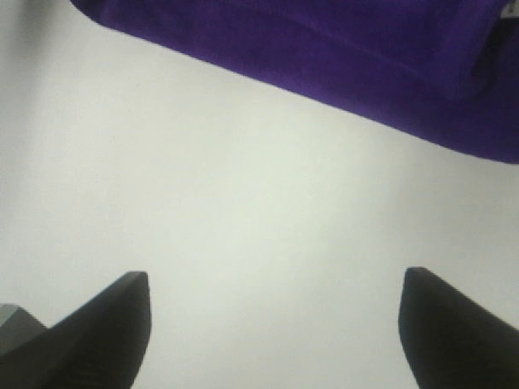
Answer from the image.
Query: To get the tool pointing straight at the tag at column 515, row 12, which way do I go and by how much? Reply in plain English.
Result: Lining up the fingers on the tag at column 515, row 12 means moving them 11.2 cm to the right and 7.8 cm up.
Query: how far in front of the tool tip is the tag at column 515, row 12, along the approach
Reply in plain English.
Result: Moving straight along its axis, the tool tip reaches the level of the tag at column 515, row 12 after 10.8 cm.
